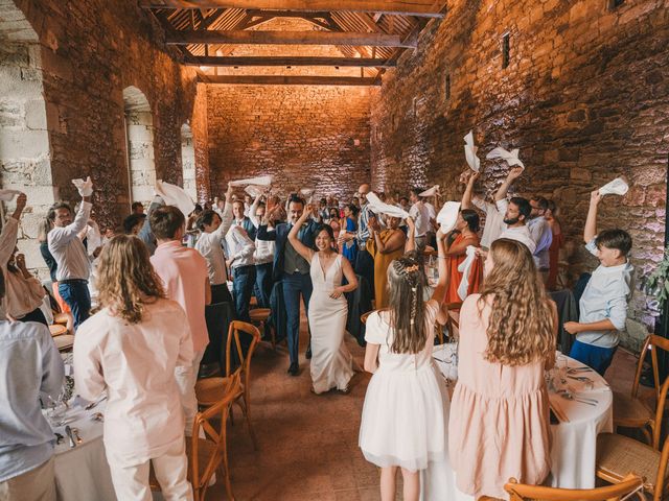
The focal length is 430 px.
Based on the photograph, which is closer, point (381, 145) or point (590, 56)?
point (590, 56)

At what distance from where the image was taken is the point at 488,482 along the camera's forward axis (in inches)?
65.6

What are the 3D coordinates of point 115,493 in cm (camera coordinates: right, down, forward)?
(-93, 103, 180)

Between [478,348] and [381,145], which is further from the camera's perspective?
[381,145]

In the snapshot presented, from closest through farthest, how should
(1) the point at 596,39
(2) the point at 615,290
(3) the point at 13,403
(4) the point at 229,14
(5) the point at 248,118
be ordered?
(3) the point at 13,403
(2) the point at 615,290
(1) the point at 596,39
(4) the point at 229,14
(5) the point at 248,118

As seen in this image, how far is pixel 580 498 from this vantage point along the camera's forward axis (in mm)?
1231

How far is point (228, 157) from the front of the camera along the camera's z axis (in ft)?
47.5

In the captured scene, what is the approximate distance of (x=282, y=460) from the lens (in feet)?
8.73

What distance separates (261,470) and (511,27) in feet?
20.7

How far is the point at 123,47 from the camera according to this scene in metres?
6.78

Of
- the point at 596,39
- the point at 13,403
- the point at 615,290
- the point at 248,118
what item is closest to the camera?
the point at 13,403

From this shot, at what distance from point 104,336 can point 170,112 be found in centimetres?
904

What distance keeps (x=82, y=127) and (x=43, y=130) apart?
0.92 m

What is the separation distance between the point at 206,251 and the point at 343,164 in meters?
11.7

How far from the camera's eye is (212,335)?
140 inches

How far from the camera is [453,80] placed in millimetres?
8047

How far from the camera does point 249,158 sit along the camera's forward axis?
1458 cm

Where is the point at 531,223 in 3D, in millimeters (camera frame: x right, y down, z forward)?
(2066, -280, 4477)

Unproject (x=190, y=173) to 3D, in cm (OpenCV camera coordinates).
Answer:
(-399, -213, 1184)

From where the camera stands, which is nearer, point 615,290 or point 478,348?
point 478,348

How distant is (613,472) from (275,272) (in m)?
2.80

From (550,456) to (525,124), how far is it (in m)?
4.98

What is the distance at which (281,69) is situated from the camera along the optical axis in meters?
14.6
